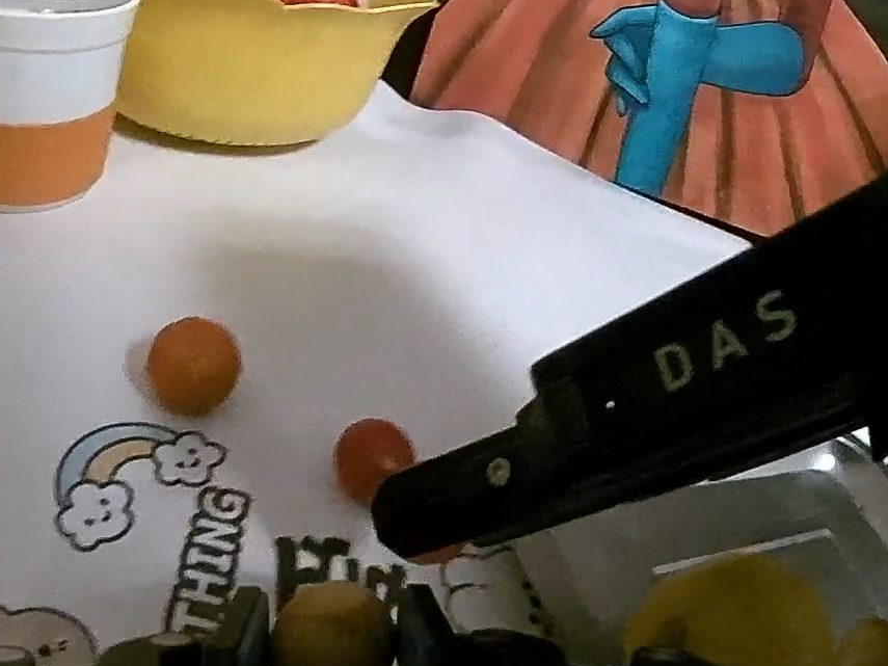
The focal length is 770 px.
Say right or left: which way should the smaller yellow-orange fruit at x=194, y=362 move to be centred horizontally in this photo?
right

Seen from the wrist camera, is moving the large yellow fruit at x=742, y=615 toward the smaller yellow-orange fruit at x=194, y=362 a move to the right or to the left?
left

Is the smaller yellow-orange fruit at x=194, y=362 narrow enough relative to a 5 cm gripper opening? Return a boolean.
true

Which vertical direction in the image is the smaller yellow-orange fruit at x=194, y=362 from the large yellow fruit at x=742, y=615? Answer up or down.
up

